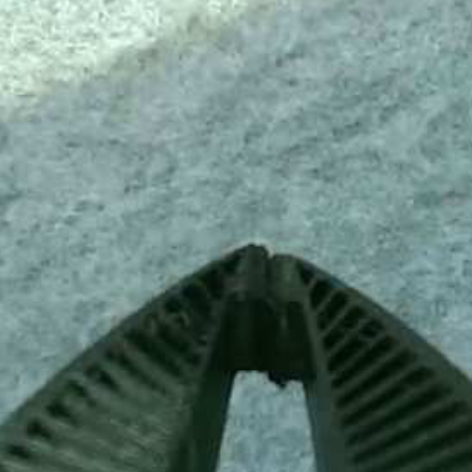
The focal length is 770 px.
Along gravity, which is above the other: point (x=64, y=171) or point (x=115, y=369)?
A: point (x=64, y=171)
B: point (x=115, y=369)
B
